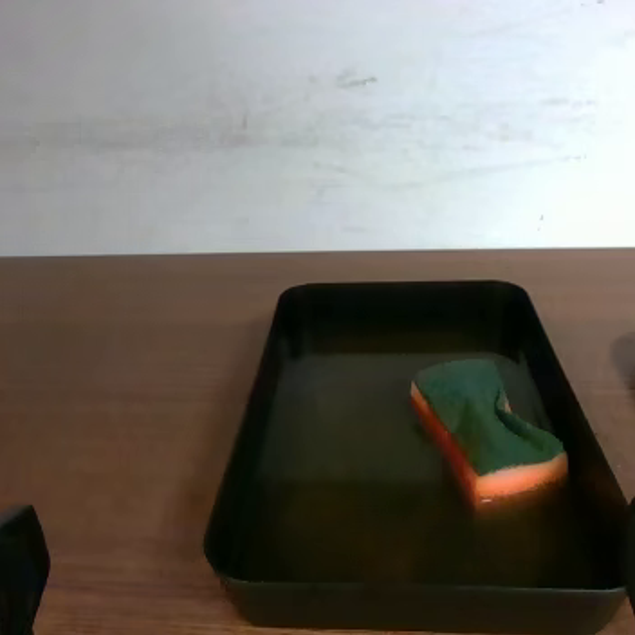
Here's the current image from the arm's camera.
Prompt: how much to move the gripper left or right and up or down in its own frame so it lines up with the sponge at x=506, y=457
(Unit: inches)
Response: 3.5 in right, 4.9 in down

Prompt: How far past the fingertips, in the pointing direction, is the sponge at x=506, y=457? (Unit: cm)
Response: 17.5 cm

